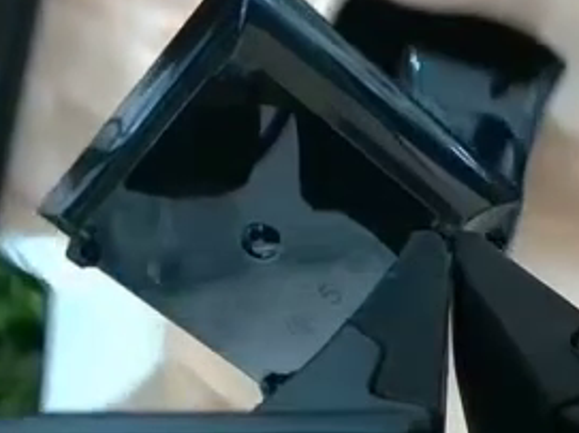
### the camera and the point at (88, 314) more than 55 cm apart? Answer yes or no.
No

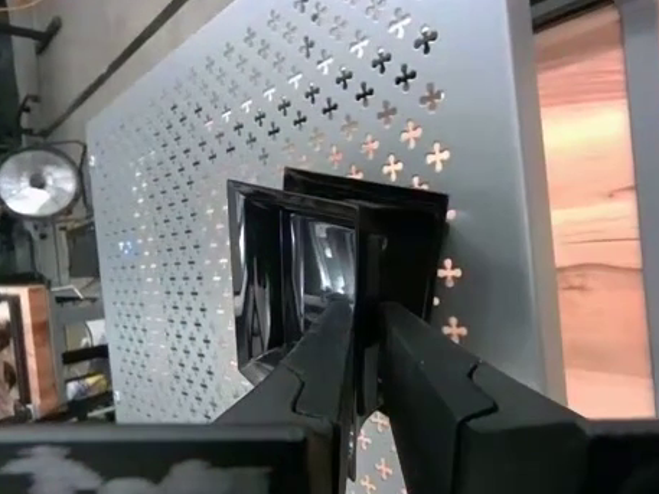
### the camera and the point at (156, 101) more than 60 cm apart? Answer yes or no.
No

